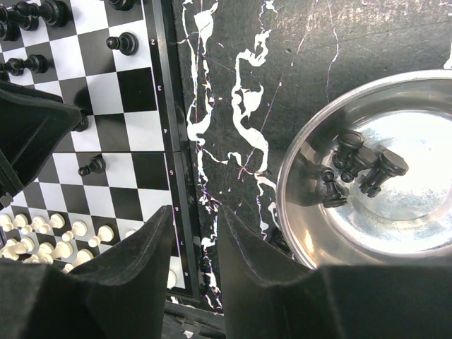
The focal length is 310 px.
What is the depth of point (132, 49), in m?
0.221
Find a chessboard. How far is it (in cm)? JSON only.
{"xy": [121, 85], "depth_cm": 23.7}
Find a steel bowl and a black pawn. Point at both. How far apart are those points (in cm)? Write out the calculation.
Steel bowl: at (422, 113), depth ≈ 17.4 cm
Black pawn: at (125, 44), depth ≈ 21.8 cm
Difference in the image plane ≈ 19.1 cm
Depth difference = 21.8 − 17.4 = 4.4 cm
Total distance = √(difference in the image plane² + depth difference²) = √(19.1² + 4.4²) = 19.6 cm
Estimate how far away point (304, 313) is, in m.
0.038
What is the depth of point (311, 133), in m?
0.173
